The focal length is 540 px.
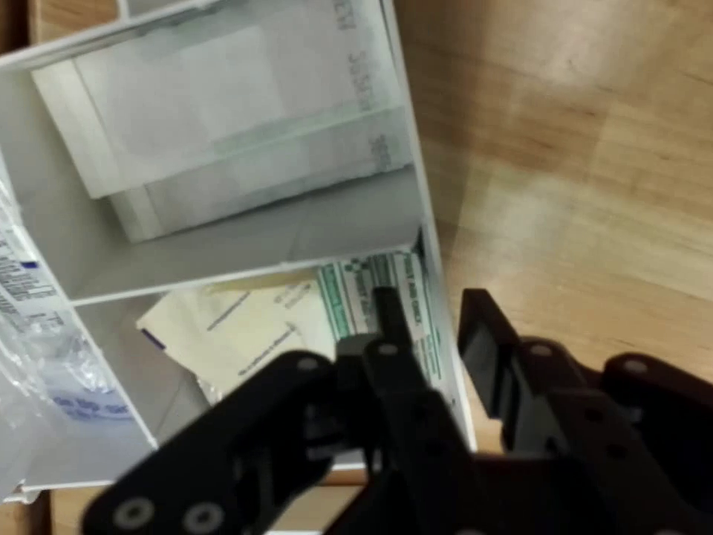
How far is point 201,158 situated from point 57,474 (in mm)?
165

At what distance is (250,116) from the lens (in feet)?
0.499

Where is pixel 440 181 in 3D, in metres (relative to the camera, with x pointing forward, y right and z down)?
(0.182, 0.028, -0.029)

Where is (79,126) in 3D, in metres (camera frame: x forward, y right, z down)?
(0.152, -0.079, -0.040)

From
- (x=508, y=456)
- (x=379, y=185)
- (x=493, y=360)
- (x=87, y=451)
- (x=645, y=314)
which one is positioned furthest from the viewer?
(x=87, y=451)

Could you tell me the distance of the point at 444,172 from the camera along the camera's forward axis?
181mm

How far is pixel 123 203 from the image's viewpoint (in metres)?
0.174

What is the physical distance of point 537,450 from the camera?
0.108 m

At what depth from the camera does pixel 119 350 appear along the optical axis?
0.609 feet

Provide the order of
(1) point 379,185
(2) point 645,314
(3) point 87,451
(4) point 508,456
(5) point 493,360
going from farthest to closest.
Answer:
(3) point 87,451
(2) point 645,314
(1) point 379,185
(5) point 493,360
(4) point 508,456

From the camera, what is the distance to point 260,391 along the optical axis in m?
0.108

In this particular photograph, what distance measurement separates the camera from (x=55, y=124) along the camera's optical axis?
6.09 inches

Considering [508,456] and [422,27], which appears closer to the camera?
[508,456]

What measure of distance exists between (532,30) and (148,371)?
170 mm

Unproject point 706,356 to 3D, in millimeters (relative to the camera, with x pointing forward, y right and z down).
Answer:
(210, 131, 33)

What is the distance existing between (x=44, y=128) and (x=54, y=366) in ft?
0.377

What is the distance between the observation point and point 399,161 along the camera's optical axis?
6.52 inches

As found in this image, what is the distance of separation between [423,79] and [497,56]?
22mm

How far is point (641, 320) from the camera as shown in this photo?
0.205m

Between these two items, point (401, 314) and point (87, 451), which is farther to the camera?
point (87, 451)

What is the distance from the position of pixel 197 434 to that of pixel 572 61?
142 mm

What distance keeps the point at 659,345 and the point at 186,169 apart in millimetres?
182
